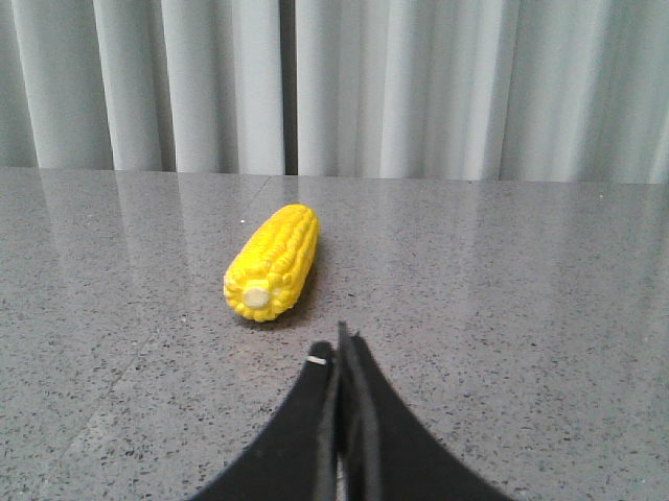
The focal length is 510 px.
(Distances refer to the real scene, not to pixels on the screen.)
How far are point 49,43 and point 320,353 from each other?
29.53 inches

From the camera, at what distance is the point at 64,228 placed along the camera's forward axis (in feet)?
1.644

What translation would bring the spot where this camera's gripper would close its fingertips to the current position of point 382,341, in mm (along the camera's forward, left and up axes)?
(201, -28, -32)

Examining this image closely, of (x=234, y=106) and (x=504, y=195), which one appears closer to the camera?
(x=504, y=195)

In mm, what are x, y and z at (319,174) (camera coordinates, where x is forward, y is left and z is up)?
(708, 16, 88)

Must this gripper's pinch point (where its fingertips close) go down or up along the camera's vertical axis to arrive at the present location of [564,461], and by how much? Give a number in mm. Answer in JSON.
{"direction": "down", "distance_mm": 67}

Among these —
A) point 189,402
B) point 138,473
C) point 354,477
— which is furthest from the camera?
point 189,402

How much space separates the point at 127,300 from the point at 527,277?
0.989 ft

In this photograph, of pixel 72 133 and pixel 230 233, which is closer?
pixel 230 233

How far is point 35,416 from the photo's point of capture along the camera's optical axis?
0.253m

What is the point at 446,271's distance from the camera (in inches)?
16.29

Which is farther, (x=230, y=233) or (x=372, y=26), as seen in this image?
(x=372, y=26)

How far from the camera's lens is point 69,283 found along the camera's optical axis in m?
0.388

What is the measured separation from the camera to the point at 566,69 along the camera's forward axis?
25.51 inches

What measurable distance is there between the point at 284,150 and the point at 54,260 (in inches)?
14.69

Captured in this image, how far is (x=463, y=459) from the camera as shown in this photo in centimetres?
22.9

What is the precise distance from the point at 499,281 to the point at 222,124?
48.0 cm

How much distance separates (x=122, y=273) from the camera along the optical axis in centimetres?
40.6

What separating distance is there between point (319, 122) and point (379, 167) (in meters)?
0.102

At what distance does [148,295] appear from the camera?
0.371m

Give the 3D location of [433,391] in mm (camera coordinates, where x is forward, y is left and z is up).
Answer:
(273, -54, -81)

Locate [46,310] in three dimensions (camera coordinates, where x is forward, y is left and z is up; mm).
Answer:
(350, 192, -49)

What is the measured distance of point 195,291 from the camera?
1.243ft

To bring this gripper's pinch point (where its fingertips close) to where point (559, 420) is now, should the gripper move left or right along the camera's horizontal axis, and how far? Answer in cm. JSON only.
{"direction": "right", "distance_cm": 10.9}

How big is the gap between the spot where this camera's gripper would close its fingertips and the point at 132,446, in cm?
16.4

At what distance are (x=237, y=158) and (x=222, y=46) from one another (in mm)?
150

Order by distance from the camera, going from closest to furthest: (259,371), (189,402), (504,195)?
(189,402)
(259,371)
(504,195)
